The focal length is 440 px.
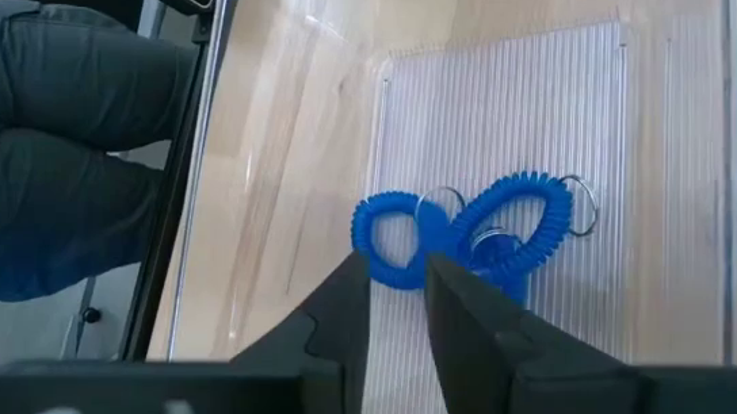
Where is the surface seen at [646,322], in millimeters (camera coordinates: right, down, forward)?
(106, 44, 169)

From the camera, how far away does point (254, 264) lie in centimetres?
27.7

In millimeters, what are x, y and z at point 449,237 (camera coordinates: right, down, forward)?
(36, 14, 200)

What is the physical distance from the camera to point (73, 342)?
1.537m

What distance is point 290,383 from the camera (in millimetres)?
34

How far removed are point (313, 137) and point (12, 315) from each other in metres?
1.870

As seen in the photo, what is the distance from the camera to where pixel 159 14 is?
1.905m

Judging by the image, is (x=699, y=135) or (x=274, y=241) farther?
(x=274, y=241)

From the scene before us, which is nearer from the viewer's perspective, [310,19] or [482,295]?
[482,295]

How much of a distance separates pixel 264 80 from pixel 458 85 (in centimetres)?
14.4

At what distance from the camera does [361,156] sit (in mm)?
248

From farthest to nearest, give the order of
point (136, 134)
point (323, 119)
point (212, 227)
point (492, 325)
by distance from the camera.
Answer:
point (136, 134) → point (212, 227) → point (323, 119) → point (492, 325)

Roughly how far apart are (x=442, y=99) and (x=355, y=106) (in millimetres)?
54

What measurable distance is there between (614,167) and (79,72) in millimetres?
737

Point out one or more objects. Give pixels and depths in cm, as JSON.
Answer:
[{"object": "blue keychains", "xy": [468, 227], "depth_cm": 19.8}]

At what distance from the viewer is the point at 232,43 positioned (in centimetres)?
32.9

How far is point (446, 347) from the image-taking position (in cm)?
9.2

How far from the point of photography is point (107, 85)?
2.226ft
